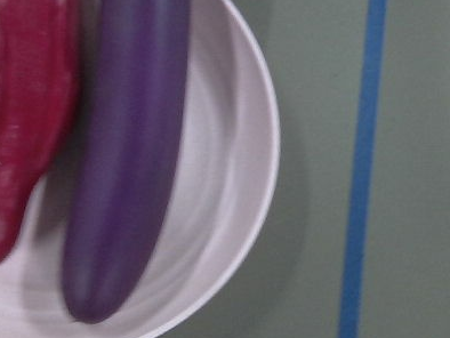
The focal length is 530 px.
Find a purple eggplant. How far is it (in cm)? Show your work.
Pixel: (127, 169)
Endpoints: (89, 103), (181, 114)
Span in the image = √((181 - 89)² + (114 - 103)²) = 93 px
True span ≈ 3.7 cm
Distance from the camera = focal length × true span / span in the image = 530 × 3.7 / 93 = 21.1 cm
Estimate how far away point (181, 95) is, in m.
0.221
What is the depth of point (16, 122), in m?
0.212
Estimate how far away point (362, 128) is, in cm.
27.4
